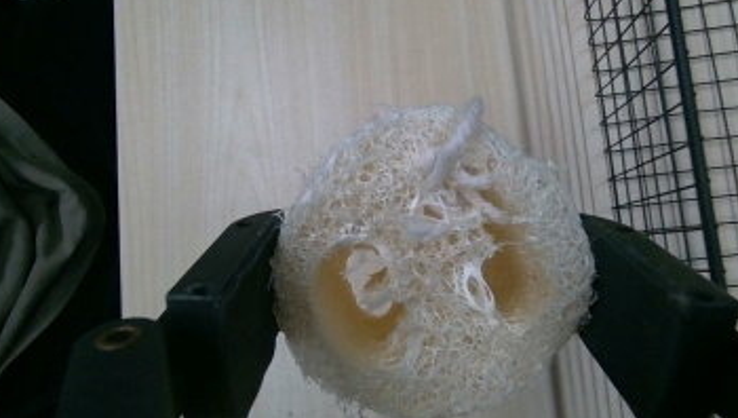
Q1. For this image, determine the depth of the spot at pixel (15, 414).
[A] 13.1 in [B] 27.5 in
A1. A

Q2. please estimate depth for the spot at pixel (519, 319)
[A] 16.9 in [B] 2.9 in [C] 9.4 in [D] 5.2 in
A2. B

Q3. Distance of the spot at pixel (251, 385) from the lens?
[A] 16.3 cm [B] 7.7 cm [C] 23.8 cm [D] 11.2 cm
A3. B

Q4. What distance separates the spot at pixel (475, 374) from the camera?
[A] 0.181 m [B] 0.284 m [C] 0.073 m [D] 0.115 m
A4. C

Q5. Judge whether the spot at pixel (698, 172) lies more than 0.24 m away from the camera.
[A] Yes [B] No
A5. B

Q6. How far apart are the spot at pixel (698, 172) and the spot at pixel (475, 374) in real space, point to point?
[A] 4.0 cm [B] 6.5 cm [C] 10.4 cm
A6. C

